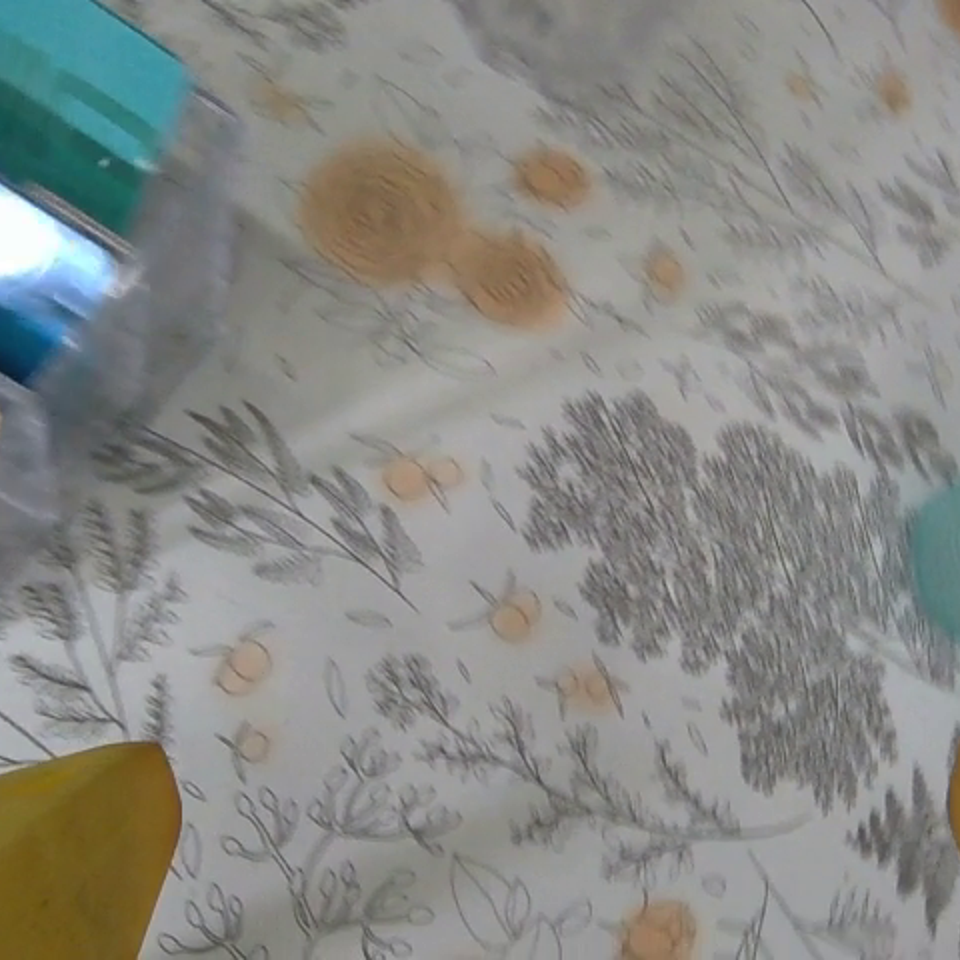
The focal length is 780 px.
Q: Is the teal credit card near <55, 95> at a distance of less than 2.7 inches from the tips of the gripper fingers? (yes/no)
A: No.
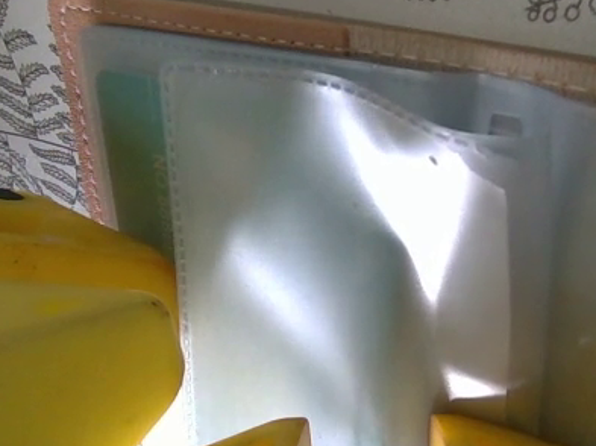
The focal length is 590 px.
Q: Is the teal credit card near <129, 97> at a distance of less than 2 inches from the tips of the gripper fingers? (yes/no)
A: No.
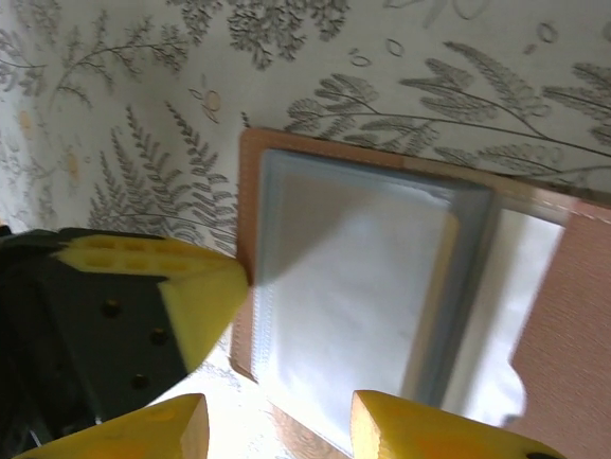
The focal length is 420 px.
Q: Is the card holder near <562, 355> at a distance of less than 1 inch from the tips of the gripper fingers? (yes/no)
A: No.
